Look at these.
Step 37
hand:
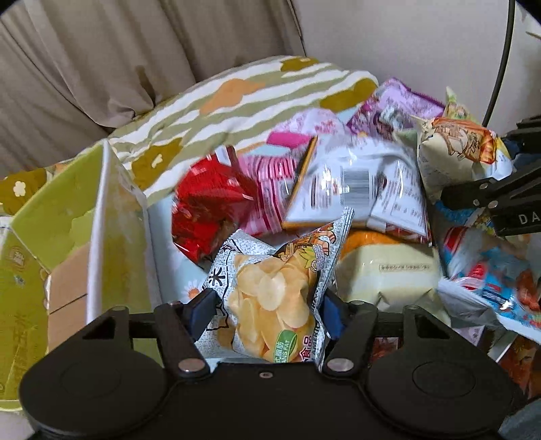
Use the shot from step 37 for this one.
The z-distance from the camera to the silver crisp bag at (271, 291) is 127 millimeters.
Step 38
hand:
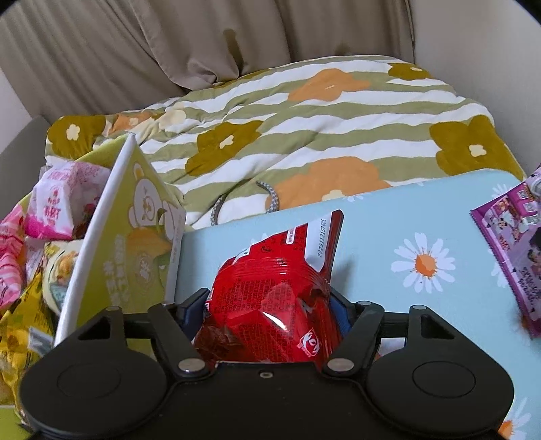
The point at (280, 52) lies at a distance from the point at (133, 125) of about 763 millimeters.
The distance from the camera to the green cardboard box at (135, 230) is 171 millimeters.
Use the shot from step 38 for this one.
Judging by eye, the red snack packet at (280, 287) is 115 millimeters from the camera.
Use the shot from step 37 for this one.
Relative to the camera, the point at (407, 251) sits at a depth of 168 millimeters.
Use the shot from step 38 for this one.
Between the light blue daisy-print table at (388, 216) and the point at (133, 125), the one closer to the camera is the light blue daisy-print table at (388, 216).
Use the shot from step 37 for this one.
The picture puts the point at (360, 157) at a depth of 177 millimeters.
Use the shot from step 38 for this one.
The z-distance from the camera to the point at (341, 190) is 482 millimeters.
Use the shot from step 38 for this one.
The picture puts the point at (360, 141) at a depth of 559 millimeters.
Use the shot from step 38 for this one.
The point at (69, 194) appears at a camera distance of 160 millimeters.
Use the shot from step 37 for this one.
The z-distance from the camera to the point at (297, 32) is 1090 millimeters.
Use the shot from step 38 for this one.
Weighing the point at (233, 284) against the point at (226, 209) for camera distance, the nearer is the point at (233, 284).
